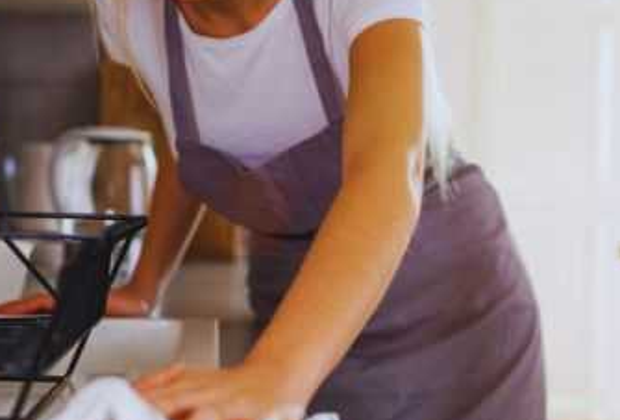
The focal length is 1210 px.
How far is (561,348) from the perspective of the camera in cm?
439

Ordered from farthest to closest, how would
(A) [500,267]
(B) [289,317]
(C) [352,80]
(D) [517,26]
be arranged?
(D) [517,26], (A) [500,267], (C) [352,80], (B) [289,317]

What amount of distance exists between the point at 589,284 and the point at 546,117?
0.61m

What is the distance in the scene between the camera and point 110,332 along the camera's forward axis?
123 centimetres

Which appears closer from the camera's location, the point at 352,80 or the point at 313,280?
the point at 313,280

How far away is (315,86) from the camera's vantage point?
1.23m

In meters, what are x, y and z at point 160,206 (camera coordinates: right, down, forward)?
(-0.17, 0.00, 1.39)

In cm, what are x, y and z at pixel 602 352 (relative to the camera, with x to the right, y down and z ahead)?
(103, 50, 440)

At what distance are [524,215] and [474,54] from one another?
0.60 metres

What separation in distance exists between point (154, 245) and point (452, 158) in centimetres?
37

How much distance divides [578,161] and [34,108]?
93.3 inches

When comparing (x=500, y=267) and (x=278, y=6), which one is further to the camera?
(x=500, y=267)

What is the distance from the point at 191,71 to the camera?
126 cm

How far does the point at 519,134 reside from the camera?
14.3 ft

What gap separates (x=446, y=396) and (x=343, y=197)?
0.56 meters

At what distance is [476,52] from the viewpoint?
431 cm

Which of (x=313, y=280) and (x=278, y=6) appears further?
(x=278, y=6)

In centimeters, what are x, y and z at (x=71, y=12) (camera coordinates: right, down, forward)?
(-50, -42, 251)

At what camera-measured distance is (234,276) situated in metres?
2.17

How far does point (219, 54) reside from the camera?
1.22 meters

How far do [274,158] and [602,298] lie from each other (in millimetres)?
3320

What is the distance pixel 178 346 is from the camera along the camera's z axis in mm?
1163

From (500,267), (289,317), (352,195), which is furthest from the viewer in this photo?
(500,267)
